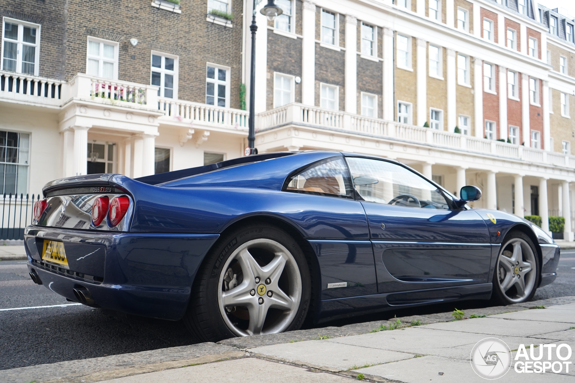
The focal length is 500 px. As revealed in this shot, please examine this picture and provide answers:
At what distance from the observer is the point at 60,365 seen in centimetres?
238

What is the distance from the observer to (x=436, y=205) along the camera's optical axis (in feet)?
14.7

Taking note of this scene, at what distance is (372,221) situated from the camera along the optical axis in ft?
12.1

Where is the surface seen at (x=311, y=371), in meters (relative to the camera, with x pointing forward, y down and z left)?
(2.23, 0.81, -0.11)

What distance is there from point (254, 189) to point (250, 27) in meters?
11.3

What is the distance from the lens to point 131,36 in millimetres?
19031

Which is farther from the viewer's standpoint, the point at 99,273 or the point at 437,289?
the point at 437,289

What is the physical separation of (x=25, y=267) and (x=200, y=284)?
289 inches

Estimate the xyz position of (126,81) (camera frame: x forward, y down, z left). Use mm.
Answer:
(16578, -3668, 5387)

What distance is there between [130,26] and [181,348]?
18616mm

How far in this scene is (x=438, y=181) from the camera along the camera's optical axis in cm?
2955

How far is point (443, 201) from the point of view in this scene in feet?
15.0

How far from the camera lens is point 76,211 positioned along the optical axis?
318cm

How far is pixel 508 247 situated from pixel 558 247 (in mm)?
977

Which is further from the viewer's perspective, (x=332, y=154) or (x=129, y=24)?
(x=129, y=24)

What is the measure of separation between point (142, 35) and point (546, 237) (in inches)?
694

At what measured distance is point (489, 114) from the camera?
3181cm

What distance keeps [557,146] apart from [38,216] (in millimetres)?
40493

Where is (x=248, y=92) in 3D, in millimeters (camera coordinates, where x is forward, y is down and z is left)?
(21359, -4281, 1688)

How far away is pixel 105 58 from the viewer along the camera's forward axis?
18.5m

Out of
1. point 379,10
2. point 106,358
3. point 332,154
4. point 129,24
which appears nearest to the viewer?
point 106,358

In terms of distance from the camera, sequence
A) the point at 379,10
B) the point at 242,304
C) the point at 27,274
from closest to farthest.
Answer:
the point at 242,304
the point at 27,274
the point at 379,10

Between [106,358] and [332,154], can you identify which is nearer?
[106,358]
